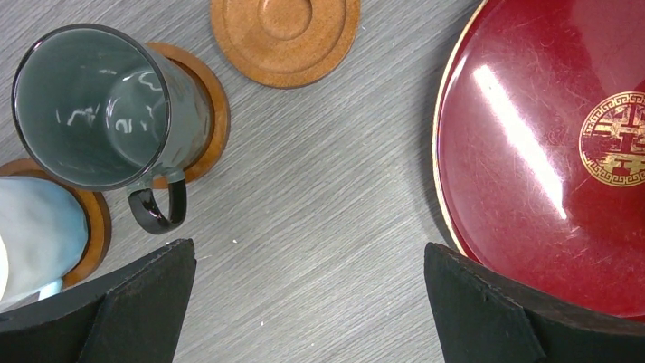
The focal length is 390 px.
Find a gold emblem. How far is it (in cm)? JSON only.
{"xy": [627, 138], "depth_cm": 28.9}
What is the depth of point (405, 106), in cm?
29.7
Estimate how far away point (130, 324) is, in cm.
9.8
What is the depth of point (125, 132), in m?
0.290
